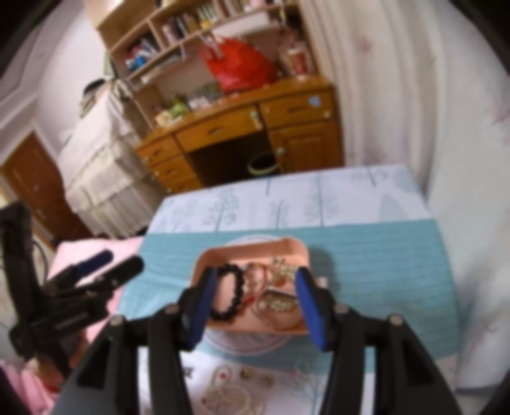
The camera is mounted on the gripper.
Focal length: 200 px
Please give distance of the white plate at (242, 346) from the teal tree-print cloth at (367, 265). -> 212 millimetres.
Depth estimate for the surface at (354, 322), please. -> 65 millimetres.
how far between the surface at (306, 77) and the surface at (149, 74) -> 863 millimetres.
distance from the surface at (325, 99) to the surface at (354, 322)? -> 884 millimetres.
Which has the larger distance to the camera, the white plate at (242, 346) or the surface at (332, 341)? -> The white plate at (242, 346).
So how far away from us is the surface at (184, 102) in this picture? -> 1229 millimetres.
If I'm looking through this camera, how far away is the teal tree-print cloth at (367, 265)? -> 245 millimetres.
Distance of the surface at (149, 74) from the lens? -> 744 millimetres.
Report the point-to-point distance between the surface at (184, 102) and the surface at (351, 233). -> 1496 millimetres.
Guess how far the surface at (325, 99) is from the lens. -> 691 millimetres.
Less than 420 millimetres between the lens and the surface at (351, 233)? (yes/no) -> Yes.
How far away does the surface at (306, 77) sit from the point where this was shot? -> 784 millimetres.
